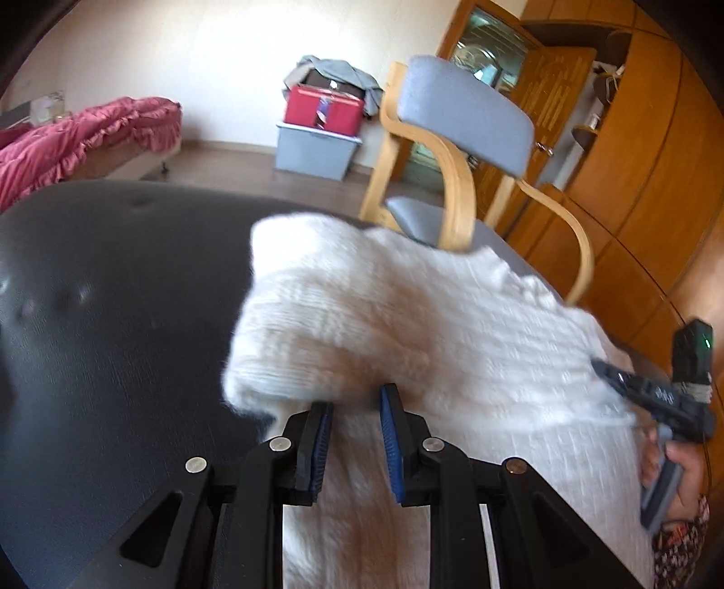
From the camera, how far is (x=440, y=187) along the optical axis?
269.4 centimetres

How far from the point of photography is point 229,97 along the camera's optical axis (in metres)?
1.507

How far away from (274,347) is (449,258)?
19.8 centimetres

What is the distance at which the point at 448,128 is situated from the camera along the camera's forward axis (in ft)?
1.803

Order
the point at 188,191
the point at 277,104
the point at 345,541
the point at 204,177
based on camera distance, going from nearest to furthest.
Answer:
the point at 345,541 → the point at 188,191 → the point at 204,177 → the point at 277,104

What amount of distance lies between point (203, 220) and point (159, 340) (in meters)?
0.141

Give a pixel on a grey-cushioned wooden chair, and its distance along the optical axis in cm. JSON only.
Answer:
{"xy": [466, 113], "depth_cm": 52.4}

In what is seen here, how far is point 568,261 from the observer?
3.391ft

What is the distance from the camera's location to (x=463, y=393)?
153 millimetres

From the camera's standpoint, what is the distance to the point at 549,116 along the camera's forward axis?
4.104 ft

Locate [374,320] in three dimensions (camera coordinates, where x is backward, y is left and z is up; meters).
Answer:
(-0.130, -0.009, -0.002)

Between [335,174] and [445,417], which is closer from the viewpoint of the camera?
[445,417]

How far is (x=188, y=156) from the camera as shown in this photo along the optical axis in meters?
1.561

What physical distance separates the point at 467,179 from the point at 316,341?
335 mm

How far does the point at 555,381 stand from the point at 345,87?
187.3 cm

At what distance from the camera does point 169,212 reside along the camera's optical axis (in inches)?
8.57

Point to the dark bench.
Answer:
(113,317)

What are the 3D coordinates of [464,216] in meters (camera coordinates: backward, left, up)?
(-0.328, -0.141, 0.130)
